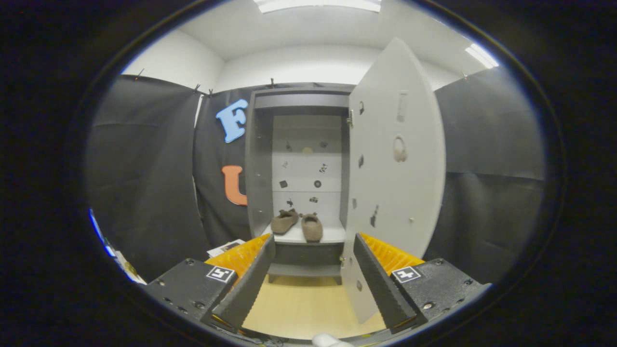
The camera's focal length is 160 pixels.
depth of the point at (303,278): 64.4 cm
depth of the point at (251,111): 49.5 cm
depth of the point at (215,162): 93.4 cm
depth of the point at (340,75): 102.1 cm
